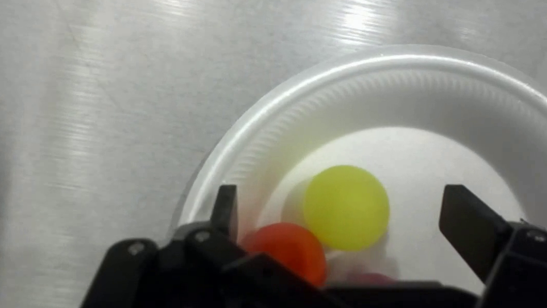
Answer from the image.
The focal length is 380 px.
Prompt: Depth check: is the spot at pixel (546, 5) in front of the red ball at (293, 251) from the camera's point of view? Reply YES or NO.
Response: NO

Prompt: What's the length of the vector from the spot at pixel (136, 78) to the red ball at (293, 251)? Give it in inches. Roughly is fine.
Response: 5 in

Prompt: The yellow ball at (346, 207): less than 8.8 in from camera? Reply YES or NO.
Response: YES

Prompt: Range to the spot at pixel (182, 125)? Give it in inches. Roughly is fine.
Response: 8 in

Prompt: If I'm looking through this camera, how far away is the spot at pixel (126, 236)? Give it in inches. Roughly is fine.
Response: 8 in

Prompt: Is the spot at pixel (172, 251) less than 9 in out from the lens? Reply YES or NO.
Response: YES

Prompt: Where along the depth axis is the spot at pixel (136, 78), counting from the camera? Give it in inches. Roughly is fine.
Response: 7 in

